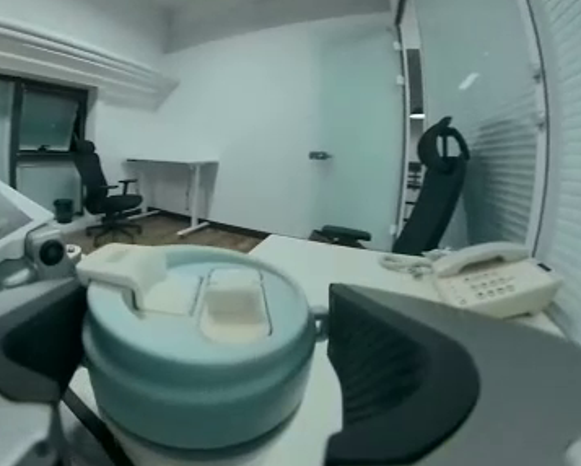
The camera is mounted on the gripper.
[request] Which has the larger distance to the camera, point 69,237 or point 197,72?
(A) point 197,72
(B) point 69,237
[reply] A
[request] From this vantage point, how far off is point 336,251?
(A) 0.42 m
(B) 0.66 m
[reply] B
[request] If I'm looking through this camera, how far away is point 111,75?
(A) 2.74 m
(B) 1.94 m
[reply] B
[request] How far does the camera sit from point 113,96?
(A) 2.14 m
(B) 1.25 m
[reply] A
